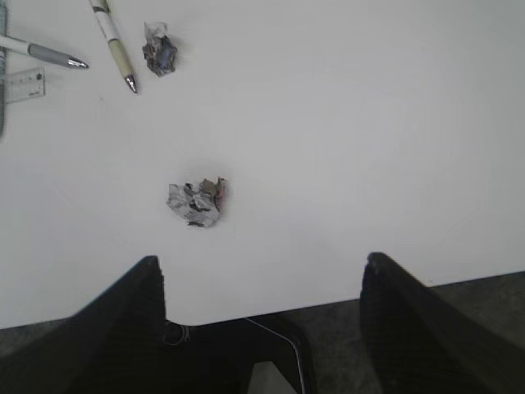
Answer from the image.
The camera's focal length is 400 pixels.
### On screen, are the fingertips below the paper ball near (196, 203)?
yes

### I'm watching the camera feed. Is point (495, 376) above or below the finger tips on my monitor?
below

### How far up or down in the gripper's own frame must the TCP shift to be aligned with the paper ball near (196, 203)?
down: 3.3 in

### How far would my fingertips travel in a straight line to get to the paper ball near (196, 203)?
8.8 in

